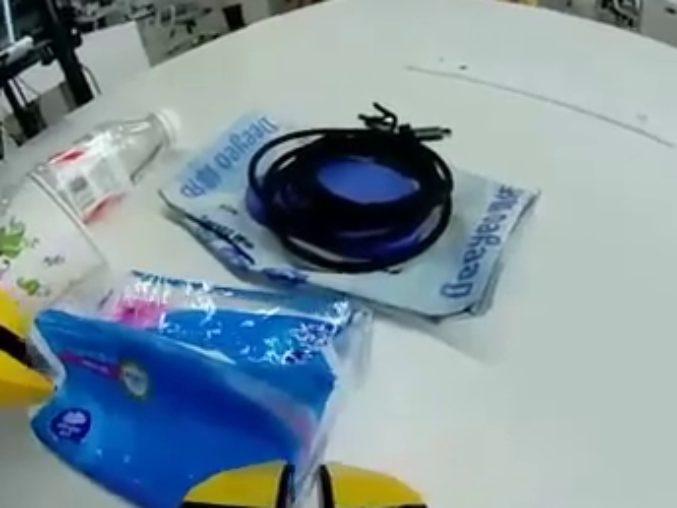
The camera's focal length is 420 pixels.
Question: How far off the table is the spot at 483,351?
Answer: 0.0 inches

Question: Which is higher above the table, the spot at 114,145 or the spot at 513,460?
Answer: The spot at 114,145

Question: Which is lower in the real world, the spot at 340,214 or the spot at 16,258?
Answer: The spot at 340,214

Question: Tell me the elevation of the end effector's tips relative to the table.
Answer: 0.7 inches

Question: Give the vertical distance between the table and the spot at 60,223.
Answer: 1.9 inches

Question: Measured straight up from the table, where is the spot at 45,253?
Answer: 1.6 inches

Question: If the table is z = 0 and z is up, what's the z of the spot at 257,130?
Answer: 0.8 inches

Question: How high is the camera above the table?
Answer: 5.8 inches

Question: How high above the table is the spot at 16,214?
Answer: 2.5 inches

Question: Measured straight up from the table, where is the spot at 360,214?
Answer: 0.9 inches

